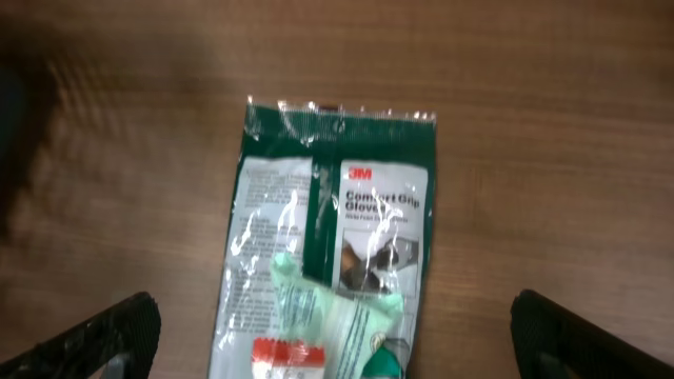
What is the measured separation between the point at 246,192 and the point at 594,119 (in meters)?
0.262

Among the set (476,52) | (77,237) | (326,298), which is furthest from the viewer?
(476,52)

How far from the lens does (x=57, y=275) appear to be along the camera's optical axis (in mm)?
235

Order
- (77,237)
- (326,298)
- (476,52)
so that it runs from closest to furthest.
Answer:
(326,298) → (77,237) → (476,52)

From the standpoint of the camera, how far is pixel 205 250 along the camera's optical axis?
23.7 cm

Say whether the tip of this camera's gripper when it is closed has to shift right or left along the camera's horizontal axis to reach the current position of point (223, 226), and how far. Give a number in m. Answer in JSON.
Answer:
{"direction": "left", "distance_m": 0.080}

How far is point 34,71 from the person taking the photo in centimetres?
28.0

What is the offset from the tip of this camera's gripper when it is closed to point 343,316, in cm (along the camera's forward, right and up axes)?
(7.8, 0.4, -3.0)

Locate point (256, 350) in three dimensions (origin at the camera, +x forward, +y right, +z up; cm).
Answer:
(15.1, -3.6, -7.1)

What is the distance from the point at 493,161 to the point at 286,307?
0.177 metres

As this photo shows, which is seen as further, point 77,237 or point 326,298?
point 77,237

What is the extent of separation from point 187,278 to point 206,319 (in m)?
0.031

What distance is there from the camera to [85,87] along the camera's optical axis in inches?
10.81

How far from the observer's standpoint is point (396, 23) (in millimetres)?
283

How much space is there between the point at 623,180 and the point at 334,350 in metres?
0.235

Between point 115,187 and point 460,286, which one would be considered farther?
point 115,187

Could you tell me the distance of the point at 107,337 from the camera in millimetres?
73

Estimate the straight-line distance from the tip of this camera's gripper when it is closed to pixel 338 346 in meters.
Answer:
0.084

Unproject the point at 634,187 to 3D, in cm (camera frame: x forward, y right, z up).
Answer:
(24.0, 21.0, 0.2)

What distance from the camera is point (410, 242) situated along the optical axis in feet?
0.713

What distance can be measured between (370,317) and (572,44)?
0.883 ft

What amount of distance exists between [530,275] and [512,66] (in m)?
0.161

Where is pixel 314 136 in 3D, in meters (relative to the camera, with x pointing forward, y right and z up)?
(0.248, -0.017, 0.039)

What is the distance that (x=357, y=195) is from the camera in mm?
228

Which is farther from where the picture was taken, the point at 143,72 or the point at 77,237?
the point at 143,72

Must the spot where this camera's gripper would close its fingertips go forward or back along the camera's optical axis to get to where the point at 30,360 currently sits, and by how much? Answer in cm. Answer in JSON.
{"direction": "back", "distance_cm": 3.5}

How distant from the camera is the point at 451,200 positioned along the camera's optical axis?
242 mm
